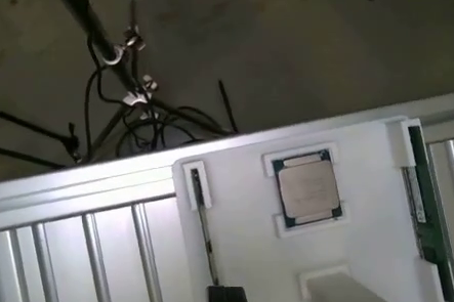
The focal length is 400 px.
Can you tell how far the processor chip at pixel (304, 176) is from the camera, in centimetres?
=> 30.3 centimetres
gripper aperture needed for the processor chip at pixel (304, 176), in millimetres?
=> 44 millimetres
